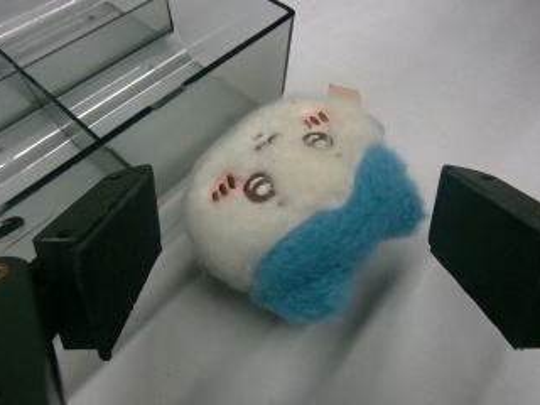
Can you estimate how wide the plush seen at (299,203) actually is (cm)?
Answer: 6.1 centimeters.
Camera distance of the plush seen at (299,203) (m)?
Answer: 0.089 meters.
